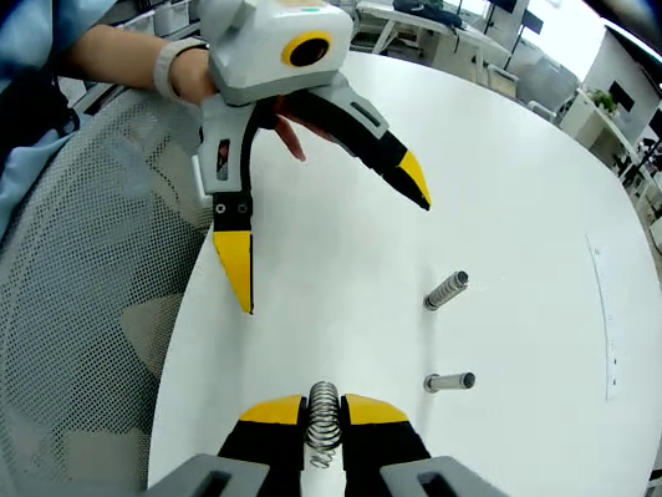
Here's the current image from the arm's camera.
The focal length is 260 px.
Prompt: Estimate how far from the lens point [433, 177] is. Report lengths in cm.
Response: Close to 31.3 cm.

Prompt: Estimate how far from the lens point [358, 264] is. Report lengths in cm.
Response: Close to 24.4 cm.

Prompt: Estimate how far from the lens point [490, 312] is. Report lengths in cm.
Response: Close to 23.0 cm.

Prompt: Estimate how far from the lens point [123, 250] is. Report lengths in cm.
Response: Close to 21.1 cm.

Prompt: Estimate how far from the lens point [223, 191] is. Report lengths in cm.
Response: Close to 13.6 cm.

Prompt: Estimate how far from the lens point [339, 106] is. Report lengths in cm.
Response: Close to 16.8 cm.

